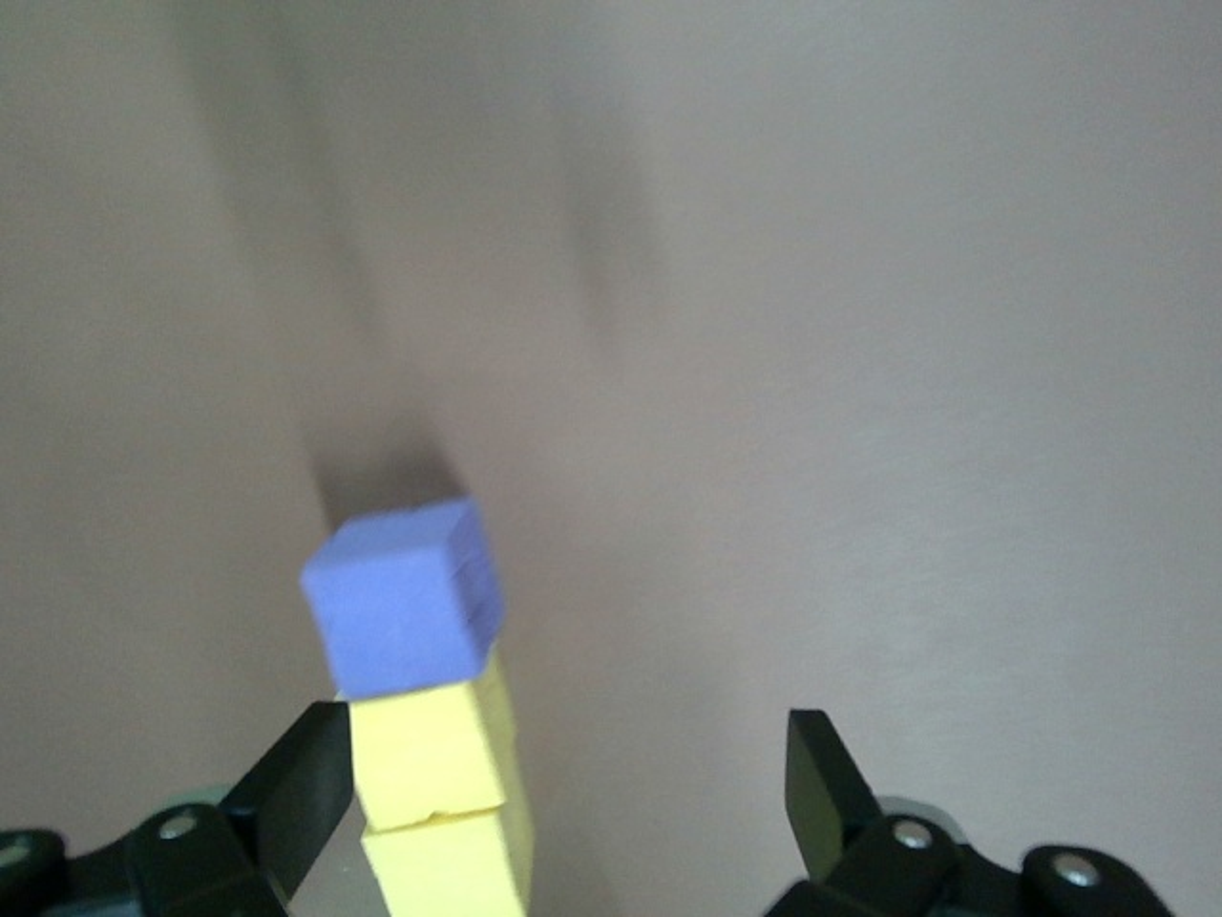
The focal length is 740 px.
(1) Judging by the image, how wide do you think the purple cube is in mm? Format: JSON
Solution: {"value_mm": 78}
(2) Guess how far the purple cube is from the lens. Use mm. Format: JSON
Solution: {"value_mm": 290}
